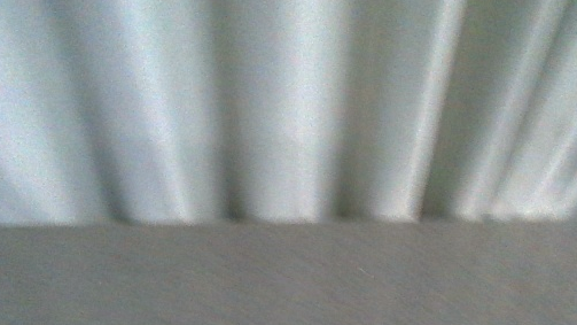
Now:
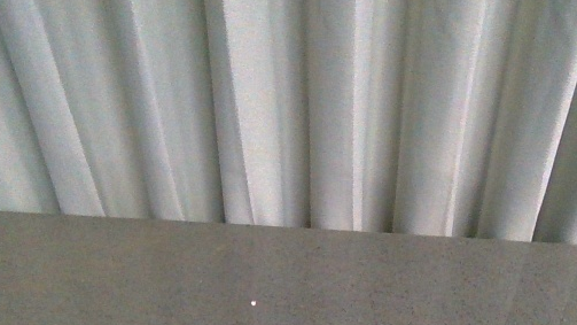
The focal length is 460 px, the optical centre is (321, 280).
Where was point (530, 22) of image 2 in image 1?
out of view
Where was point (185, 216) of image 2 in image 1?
out of view
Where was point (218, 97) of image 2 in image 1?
out of view
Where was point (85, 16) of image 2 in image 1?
out of view
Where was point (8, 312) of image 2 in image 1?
out of view
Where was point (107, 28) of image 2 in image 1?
out of view
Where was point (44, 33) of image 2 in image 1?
out of view
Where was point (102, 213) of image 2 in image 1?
out of view
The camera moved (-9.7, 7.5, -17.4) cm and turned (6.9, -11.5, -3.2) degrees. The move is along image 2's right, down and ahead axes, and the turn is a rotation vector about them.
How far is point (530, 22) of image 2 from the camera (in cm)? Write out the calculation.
Same point in image 1: out of view, so can't triangulate
Depth: about 52.3 cm
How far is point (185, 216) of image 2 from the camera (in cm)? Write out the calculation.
Same point in image 1: out of view, so can't triangulate
Depth: about 72.2 cm
